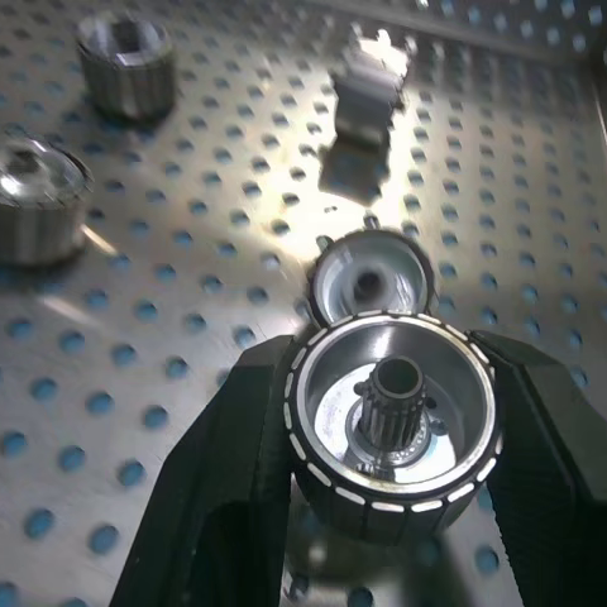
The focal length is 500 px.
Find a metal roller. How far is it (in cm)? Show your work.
Location: (390, 424)
Edge pixels: (376, 314), (410, 539)
Apparent span = √((410 − 376)² + (539 − 314)²) = 228 px
True span ≈ 4.1 cm
Distance from the camera = focal length × true span / apparent span = 500 × 4.1 / 228 = 9.0 cm
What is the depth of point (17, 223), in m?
0.139
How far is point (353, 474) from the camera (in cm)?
7.7
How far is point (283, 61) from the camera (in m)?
0.238
